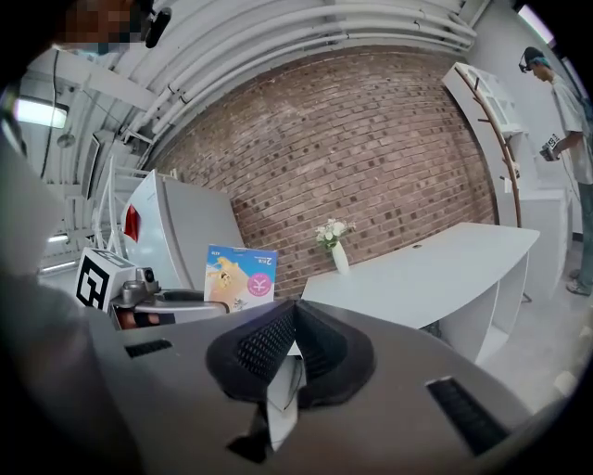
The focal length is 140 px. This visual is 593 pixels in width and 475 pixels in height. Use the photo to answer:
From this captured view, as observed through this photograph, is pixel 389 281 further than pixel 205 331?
Yes

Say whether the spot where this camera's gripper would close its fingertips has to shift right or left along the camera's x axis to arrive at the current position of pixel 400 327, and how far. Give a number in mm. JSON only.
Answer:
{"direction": "right", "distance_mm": 58}

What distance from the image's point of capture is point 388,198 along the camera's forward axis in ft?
2.538

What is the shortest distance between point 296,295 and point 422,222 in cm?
99.6

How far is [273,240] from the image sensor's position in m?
0.951

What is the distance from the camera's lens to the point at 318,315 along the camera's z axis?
0.075 meters

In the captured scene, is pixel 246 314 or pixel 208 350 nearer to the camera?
pixel 208 350

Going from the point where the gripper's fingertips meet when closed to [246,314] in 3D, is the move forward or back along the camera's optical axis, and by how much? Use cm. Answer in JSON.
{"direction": "back", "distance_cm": 3.3}

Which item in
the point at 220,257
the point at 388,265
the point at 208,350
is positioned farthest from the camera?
the point at 388,265

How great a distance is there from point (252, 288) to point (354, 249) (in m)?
0.802

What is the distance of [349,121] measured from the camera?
0.754 m

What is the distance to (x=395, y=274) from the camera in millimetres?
562

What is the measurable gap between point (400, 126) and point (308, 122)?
645 millimetres

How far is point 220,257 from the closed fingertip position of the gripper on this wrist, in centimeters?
10.4

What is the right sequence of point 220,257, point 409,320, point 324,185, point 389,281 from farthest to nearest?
1. point 324,185
2. point 389,281
3. point 409,320
4. point 220,257

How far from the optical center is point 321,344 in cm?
6.7

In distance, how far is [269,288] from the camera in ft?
0.571

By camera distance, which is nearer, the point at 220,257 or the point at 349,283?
the point at 220,257

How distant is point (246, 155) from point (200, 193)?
46.8 cm

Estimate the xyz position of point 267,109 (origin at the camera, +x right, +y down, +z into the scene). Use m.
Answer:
(-0.231, -0.963, 0.846)

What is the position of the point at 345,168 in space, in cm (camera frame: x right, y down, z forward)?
(29.6, -41.8, 80.4)

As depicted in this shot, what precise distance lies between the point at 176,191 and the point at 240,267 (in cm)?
62.6

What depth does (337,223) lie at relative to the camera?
29.46 inches

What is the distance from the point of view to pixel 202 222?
622mm

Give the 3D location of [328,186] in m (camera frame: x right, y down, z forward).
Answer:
(0.192, -0.302, 0.839)

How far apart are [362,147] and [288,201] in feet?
1.972

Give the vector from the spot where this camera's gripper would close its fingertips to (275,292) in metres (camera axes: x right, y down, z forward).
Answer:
(-0.156, 0.374, 0.891)
